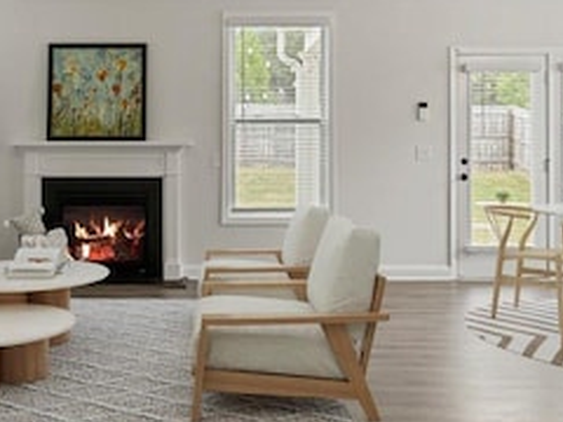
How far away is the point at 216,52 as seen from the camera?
740 centimetres

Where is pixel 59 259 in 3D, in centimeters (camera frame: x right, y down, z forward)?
(-138, 29, 475)

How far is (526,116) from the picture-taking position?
7.66 metres

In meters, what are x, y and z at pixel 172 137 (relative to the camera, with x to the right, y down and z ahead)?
(-1.06, -0.71, 7.41)

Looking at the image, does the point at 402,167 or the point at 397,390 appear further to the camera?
the point at 402,167

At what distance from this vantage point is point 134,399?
3888mm

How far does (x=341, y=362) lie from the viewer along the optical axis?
3.62m

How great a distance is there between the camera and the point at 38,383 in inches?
161

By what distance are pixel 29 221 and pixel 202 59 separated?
113 inches

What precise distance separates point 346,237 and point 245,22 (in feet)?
14.1

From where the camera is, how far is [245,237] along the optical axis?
296 inches

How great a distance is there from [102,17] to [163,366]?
4.04 metres

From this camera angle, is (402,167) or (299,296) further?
(402,167)

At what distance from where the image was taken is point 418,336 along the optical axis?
5.42 m

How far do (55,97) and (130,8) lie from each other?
1.11 meters

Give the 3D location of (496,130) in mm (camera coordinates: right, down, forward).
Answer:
(2004, -784, 7660)

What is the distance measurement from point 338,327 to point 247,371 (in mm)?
481

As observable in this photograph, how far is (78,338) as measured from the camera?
16.5 feet

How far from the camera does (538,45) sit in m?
7.59

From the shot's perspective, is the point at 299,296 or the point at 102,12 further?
the point at 102,12

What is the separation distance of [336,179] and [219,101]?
4.40 ft
